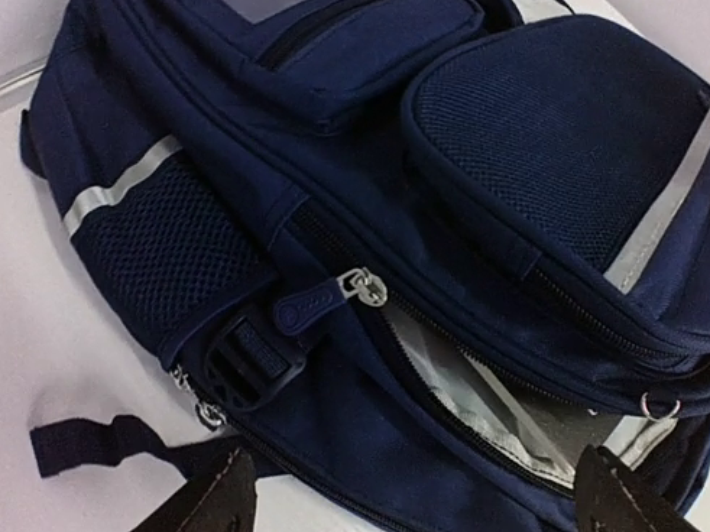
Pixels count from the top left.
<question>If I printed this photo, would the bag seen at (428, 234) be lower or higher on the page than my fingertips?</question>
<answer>Higher</answer>
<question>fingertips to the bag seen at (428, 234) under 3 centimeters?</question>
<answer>No</answer>
